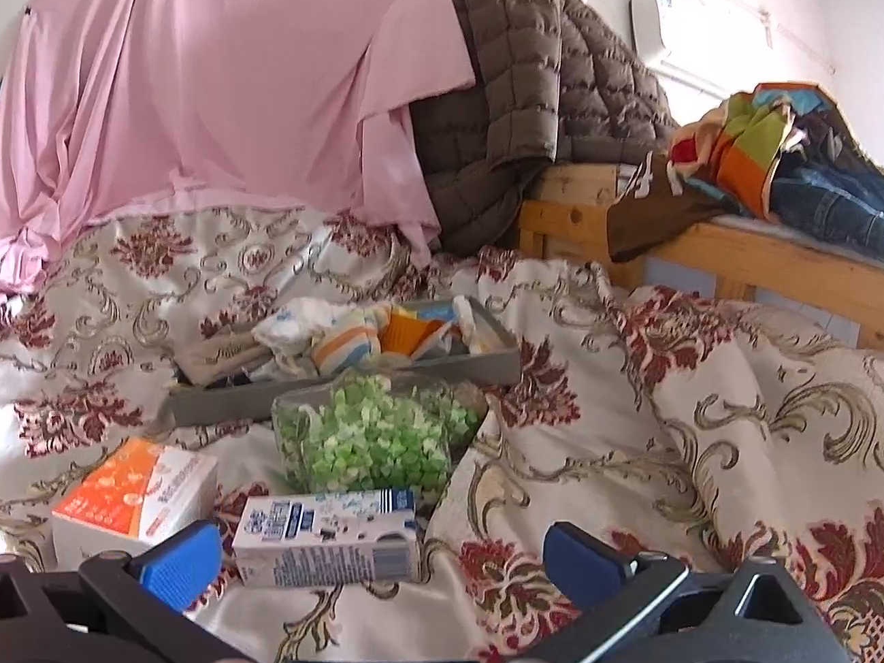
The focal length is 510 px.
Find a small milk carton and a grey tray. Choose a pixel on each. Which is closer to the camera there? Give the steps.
Small milk carton: pixel (317, 540), depth ~ 29.3 cm
Grey tray: pixel (189, 405), depth ~ 47.9 cm
Comparison: 29.3 < 47.9
Closer to the camera: small milk carton
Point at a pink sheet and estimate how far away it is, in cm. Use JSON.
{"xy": [189, 70], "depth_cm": 97.4}
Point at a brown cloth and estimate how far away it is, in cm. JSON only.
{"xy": [650, 214], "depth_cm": 53.8}
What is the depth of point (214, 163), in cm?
105.8
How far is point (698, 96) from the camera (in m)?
1.365
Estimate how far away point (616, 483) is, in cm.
34.5
